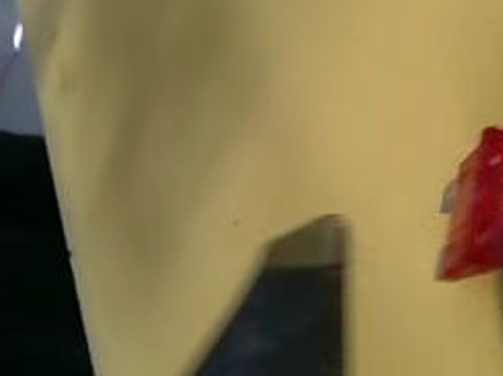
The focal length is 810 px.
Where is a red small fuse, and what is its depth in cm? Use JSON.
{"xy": [477, 235], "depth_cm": 9.8}
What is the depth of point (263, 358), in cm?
7.0
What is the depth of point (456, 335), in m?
0.103
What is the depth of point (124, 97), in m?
0.226
